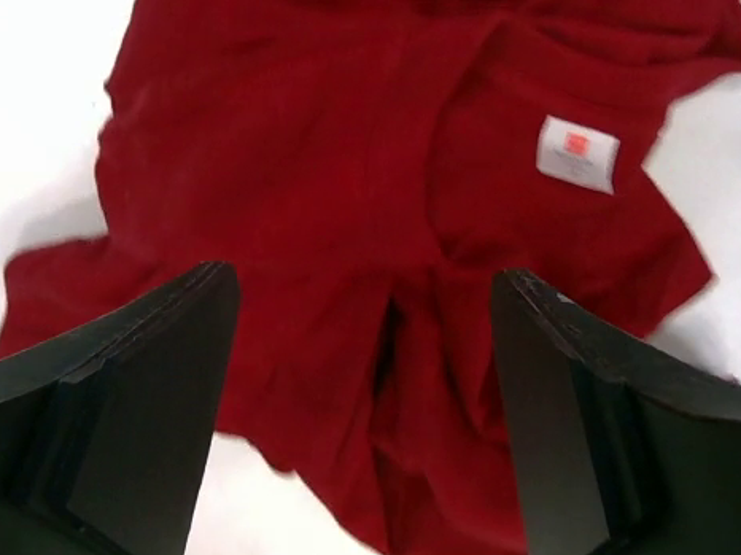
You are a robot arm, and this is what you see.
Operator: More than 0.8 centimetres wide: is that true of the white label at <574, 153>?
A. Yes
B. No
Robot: A
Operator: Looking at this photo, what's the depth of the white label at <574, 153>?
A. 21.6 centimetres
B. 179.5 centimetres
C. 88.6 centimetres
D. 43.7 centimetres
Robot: A
